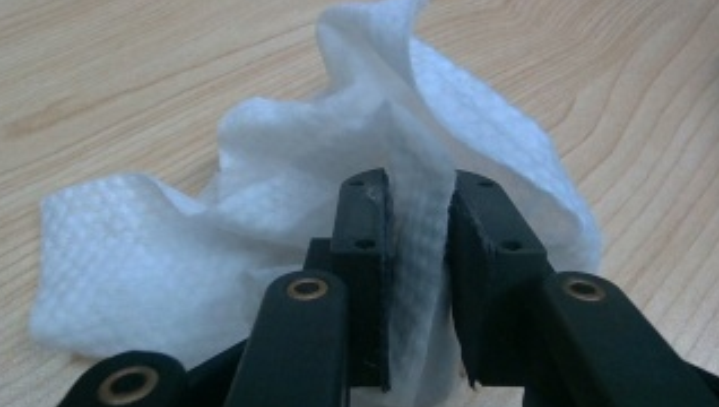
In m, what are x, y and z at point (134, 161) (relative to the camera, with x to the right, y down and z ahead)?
(-0.063, -0.012, 0.139)

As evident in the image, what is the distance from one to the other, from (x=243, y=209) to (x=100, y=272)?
0.03 m

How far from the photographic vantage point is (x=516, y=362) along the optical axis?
7.7cm

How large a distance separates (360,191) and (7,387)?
0.09 metres

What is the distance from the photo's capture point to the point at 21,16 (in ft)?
0.54

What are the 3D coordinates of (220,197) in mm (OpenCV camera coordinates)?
(-32, -1, 115)

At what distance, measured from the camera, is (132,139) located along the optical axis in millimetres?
143

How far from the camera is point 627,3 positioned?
0.662ft

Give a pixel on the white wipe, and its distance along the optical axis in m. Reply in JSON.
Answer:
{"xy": [299, 188], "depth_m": 0.113}

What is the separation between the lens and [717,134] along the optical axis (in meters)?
0.17

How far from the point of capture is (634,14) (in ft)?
0.65

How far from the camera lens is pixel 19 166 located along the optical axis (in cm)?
13.5

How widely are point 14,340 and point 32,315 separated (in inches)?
0.47

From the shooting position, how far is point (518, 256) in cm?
7.3

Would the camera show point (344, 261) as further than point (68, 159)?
No

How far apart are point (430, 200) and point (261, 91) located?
86 mm

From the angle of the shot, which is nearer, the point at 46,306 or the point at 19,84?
the point at 46,306

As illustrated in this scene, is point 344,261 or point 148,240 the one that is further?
point 148,240
